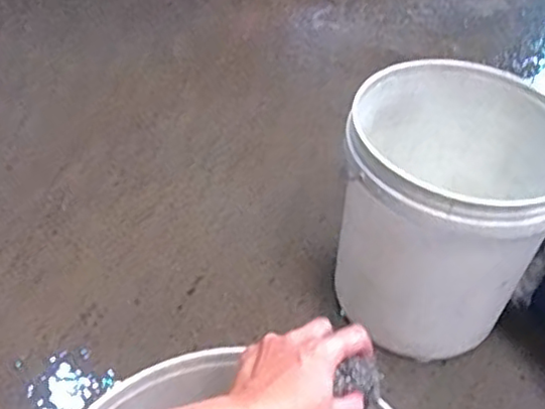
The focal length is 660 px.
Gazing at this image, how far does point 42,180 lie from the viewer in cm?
122.2

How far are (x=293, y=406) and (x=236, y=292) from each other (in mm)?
609

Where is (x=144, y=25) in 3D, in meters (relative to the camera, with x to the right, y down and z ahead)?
(-0.332, -0.465, 1.726)

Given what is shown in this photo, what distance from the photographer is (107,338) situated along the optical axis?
0.982 meters

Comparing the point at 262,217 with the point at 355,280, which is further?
the point at 262,217

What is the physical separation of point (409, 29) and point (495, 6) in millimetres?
401

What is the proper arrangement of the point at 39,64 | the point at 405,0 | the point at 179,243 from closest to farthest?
the point at 179,243 < the point at 39,64 < the point at 405,0

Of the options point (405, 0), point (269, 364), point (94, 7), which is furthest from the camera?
point (405, 0)

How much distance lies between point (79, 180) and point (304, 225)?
426 millimetres

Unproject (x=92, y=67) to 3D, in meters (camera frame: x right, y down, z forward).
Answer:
(-0.425, -0.322, 1.573)

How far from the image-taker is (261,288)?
1069 millimetres

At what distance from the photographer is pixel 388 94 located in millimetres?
951

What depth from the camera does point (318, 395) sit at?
18.23 inches

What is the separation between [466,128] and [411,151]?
0.093 meters

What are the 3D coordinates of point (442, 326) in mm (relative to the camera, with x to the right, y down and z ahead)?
(243, 175, 932)

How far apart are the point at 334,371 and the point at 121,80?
119.5 cm

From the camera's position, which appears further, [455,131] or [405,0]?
[405,0]

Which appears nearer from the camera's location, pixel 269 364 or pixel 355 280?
pixel 269 364

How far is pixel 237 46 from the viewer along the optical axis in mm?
1683

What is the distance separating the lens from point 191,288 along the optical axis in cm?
105.3

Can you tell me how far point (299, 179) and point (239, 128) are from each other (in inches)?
7.84

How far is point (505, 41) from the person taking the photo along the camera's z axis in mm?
1879

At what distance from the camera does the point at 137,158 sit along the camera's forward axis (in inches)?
50.79
